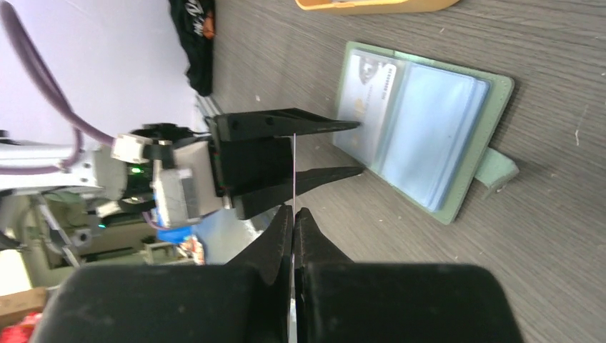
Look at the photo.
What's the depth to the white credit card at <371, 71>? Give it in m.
0.264
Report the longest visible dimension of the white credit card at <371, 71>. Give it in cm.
9.4
